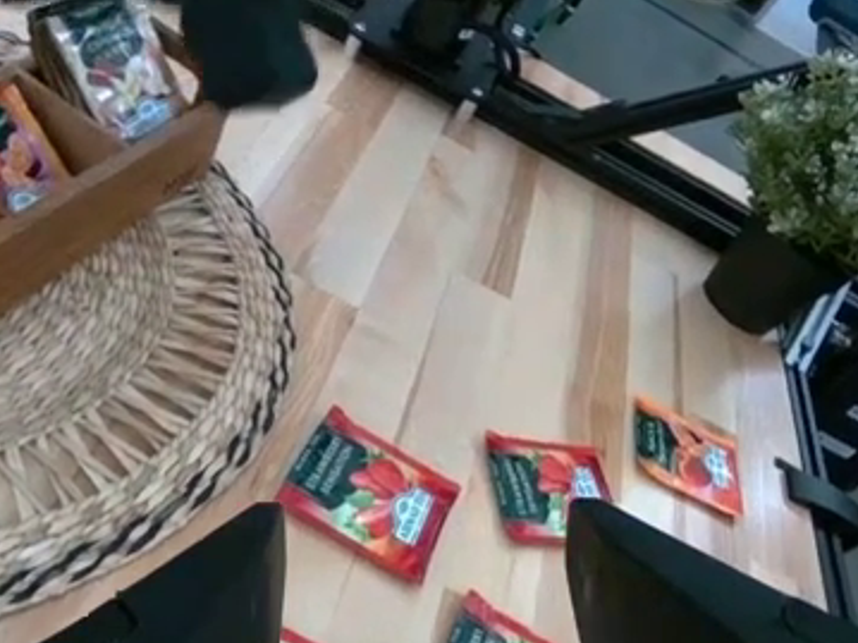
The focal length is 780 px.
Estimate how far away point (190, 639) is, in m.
0.067
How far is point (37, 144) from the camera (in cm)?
36.0
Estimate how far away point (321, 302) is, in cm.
43.6
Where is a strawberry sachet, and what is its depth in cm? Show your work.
Location: (374, 500)
Endpoints: (303, 452), (439, 536)
Size in the image = sqrt((439 - 303)**2 + (536 - 452)**2) = 160 px
Real size ~ 7.5 cm
Distance = focal length * real size / size in the image = 780 * 7.5 / 160 = 36.6 cm
